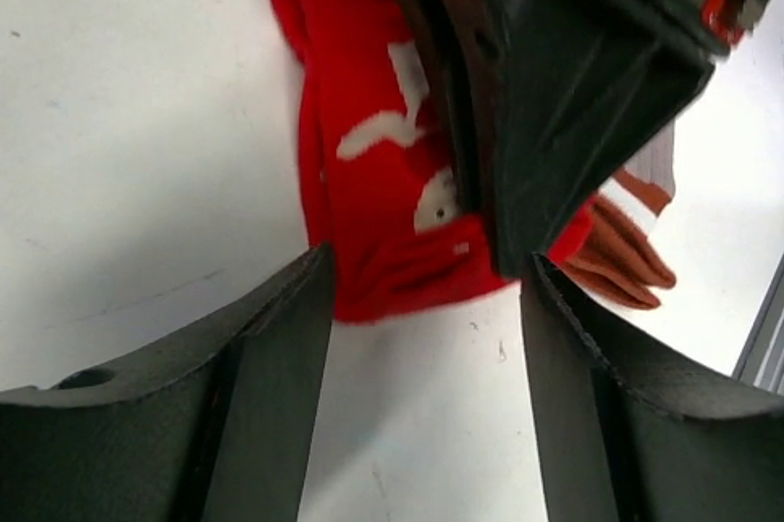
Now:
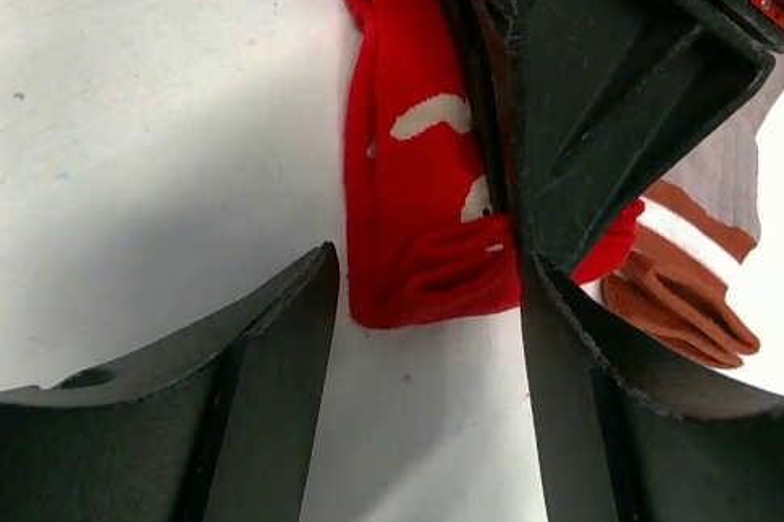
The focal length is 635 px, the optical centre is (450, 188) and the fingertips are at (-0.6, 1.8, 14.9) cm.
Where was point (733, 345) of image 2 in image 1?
[652, 279]
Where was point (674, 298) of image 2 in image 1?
[595, 234]
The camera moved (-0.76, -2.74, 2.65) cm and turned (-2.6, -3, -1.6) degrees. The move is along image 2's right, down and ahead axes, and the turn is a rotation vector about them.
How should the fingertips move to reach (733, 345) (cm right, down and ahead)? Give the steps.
Same point in image 1: (652, 279)
Lens distortion: small
Without the rotation = (652, 279) rotated by (2.6, 3, 1.6) degrees = (686, 257)
Parallax in y = 257 − 345 = -88 px
Pixels from centre = 257 − 188 = 69 px
Depth = (focal length × move down − pixels from centre × move ahead) ÷ parallax = (635 × (-2.74) − 69 × 2.65) ÷ (-88) = (-1739.9 − 182.85) ÷ (-88) = -1922.75 ÷ (-88) = 21.8 cm
Right of the camera = (x − centre x) × depth ÷ focal length = (733 − 450) × 21.8 ÷ 635 = 9.7 cm
Down from the camera = (y − centre y) × depth ÷ focal length = (345 − 188) × 21.8 ÷ 635 = 5.4 cm
Offset = (right, down, depth) − fingertips = (9.7, 5.4, 21.8) − (-0.6, 1.8, 14.9) = (10.3, 3.6, 6.9) cm
Would the fingertips close on that exact spot? no
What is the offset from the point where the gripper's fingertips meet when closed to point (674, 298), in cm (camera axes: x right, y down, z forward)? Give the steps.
Same point in image 1: (595, 234)
Lens distortion: small
Without the rotation = (595, 234) rotated by (2.6, 3, 1.6) degrees = (629, 210)
Parallax in y = 210 − 298 = -88 px
Pixels from centre = 210 − 188 = 22 px
Depth = (focal length × move down − pixels from centre × move ahead) ÷ parallax = (635 × (-2.74) − 22 × 2.65) ÷ (-88) = (-1739.9 − 58.3) ÷ (-88) = -1798.2 ÷ (-88) = 20.4 cm
Right of the camera = (x − centre x) × depth ÷ focal length = (674 − 450) × 20.4 ÷ 635 = 7.2 cm
Down from the camera = (y − centre y) × depth ÷ focal length = (298 − 188) × 20.4 ÷ 635 = 3.5 cm
Offset = (right, down, depth) − fingertips = (7.2, 3.5, 20.4) − (-0.6, 1.8, 14.9) = (7.8, 1.7, 5.5) cm
Would the fingertips close on that exact spot? no
